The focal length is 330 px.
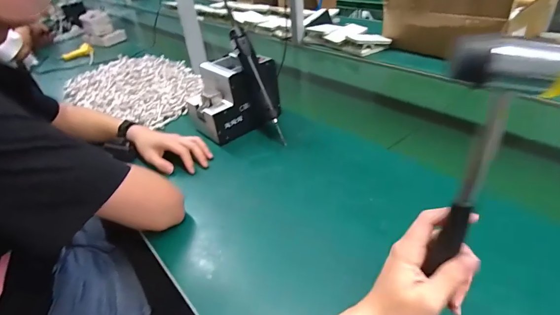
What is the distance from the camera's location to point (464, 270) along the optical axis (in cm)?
27.8

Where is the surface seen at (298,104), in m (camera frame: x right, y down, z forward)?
(0.080, -0.230, 1.423)

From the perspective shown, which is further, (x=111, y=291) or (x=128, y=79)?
(x=128, y=79)

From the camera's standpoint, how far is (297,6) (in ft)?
4.025

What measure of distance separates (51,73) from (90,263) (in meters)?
1.083

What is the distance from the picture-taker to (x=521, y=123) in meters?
0.822

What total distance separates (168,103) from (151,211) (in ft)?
1.591

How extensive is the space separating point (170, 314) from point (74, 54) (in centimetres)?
125.7

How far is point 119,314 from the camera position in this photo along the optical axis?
24.39 inches

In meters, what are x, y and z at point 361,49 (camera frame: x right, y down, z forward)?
(0.279, -0.368, 1.120)

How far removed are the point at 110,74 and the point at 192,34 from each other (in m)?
0.376

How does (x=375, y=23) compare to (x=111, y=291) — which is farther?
(x=375, y=23)

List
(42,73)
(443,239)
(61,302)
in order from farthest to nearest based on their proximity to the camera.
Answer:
(42,73), (61,302), (443,239)

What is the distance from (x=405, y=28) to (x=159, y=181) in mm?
932

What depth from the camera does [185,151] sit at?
66.4cm

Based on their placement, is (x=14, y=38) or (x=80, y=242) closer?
(x=80, y=242)

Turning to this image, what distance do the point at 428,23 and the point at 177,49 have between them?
3.380ft

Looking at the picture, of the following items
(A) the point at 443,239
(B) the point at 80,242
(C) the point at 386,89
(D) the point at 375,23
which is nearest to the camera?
(A) the point at 443,239

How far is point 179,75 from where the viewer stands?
1.087 meters

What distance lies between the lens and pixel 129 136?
71.2 cm

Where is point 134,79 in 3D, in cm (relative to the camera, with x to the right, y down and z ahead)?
(-48.4, -25.9, 109.4)

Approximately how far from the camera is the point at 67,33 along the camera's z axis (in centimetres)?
192.2

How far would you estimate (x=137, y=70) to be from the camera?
1148 millimetres
